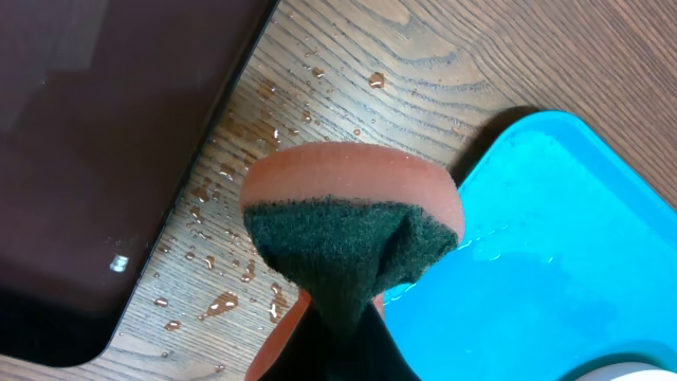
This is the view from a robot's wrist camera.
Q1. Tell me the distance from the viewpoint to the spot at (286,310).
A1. 25.5 cm

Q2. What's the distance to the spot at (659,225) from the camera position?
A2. 28.7 cm

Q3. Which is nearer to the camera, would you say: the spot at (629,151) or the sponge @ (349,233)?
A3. The sponge @ (349,233)

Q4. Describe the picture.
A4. A dark gripper holds a sponge with a pinkish-brown body and a dark green layer above a wooden surface wet with drops, between a dark brown tray-like object and a bright blue one.

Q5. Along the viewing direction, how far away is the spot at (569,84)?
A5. 24.3 cm

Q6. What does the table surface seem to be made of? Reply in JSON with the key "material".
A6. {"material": "wood"}

